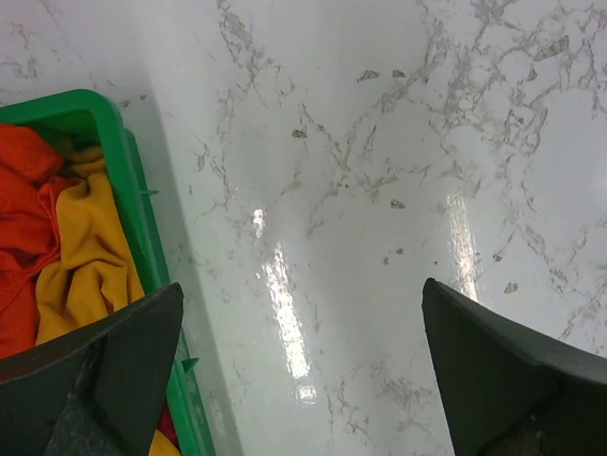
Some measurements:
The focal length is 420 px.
Work out how far the spot at (1, 347) is from the camera's viewpoint. Roughly is fine. Tell me briefly.
=> Somewhere near 236 mm.
Range to the spot at (519, 40)? Roughly is fine. Tell me briefly.
=> It's 288 mm away.
Okay, the spot at (16, 300) versus the spot at (287, 5): which one's closer to the camera? Tell me briefly.
=> The spot at (16, 300), I think.
